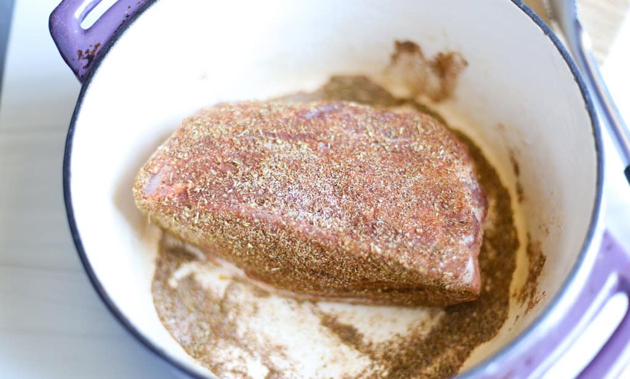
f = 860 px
**Question:** Camera distance of the seasoned meat (cm)? Just the number.
**Answer:** 41.9

**Question:** What's the depth of pixel (149, 204) in this frame (cm)? Just the number.
**Answer:** 42.6

**Question:** How far away from the viewer does pixel (385, 249) sit (cm)? Just the number.
**Answer:** 41.0

**Question:** Depth to pixel (539, 37), please. (Unit: cm) Just the number.
**Answer:** 41.6

